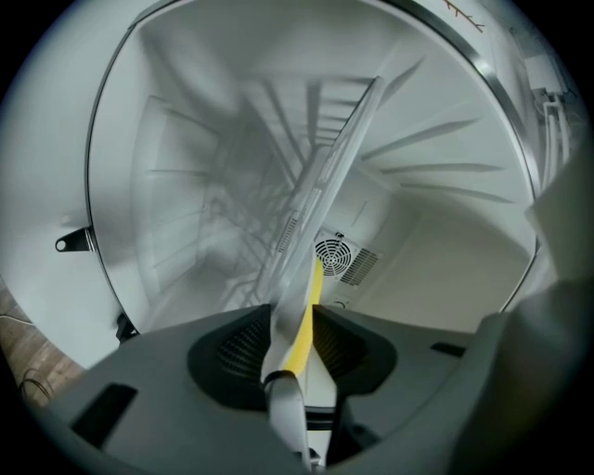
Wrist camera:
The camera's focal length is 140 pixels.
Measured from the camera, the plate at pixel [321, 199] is 7 cm away.
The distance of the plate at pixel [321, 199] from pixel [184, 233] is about 23 cm.
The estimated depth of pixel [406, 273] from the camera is 22 cm.
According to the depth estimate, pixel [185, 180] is 15 cm from the camera.
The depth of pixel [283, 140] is 20 cm.
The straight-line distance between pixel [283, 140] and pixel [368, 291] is 35 cm.
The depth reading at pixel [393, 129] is 8 cm.
